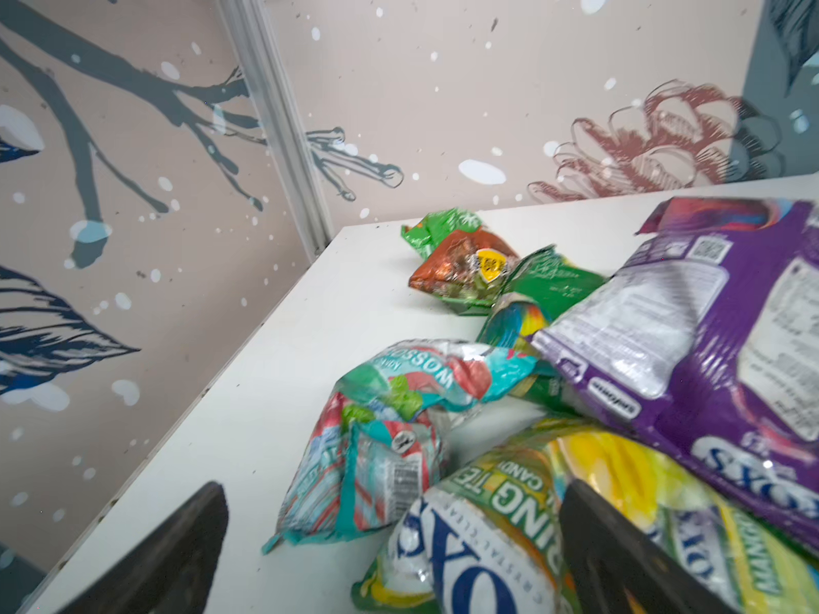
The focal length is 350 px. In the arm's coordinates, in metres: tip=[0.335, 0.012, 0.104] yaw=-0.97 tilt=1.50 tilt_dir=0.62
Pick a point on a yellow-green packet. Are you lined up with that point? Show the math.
Yellow-green packet: pixel (486, 510)
Where the gripper would land if lowered straight down: (415, 570)
Error right in the picture ~ 0.026 m
Error up in the picture ~ 0.008 m
Picture right, in the arm's axes = (cos(yaw), sin(yaw)) = (cos(-0.97), sin(-0.97)) = (0.565, -0.825)
Picture up, in the arm's axes = (-sin(yaw), cos(yaw)) = (0.825, 0.565)
Move = error right * picture right + error up * picture up = 0.026 * (0.565, -0.825) + 0.008 * (0.825, 0.565) = (0.021, -0.017) m
New position = tip + move = (0.335, 0.012) + (0.021, -0.017) = (0.356, -0.005) m
Distance to move = sqrt(0.021**2 + (-0.017)**2) = 0.027 m
Lined up (within 0.02 m)? 0.027 >= 0.02, so no
